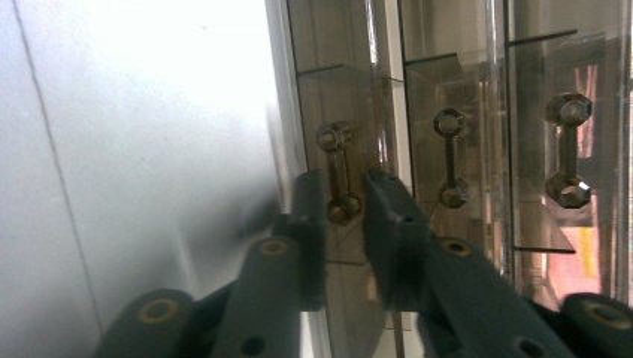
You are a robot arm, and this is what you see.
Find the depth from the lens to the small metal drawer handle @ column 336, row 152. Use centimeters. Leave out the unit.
9.4

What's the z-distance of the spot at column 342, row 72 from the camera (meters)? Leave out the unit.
0.095

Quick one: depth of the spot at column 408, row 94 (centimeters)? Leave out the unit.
10.1

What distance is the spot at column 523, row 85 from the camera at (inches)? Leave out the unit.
3.6

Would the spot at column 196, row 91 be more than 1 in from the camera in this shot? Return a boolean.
true

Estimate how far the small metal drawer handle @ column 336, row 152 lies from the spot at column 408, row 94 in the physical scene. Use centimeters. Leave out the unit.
3.1

